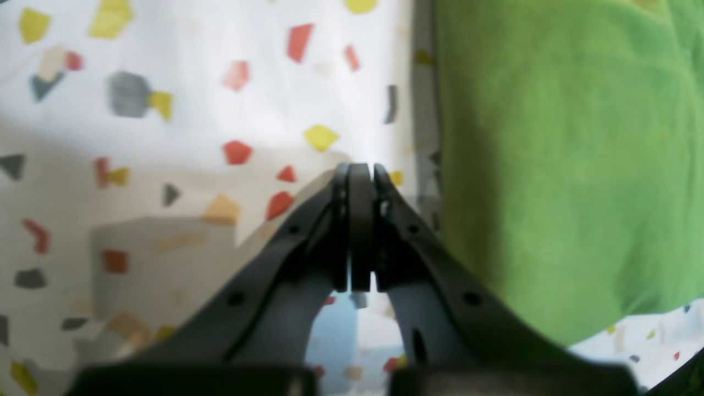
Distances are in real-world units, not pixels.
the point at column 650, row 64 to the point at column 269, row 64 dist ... 6.4 inches
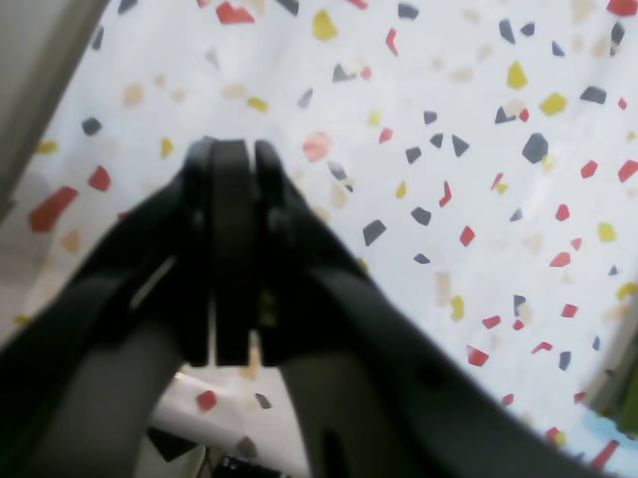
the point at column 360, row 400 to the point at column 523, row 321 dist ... 9.3 inches
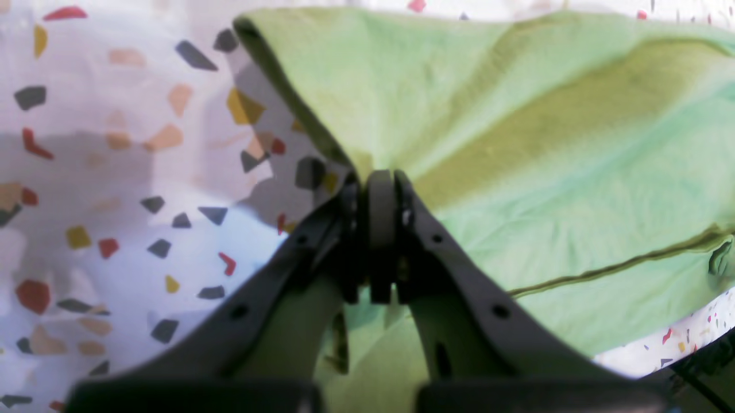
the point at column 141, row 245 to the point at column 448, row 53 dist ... 5.8 inches
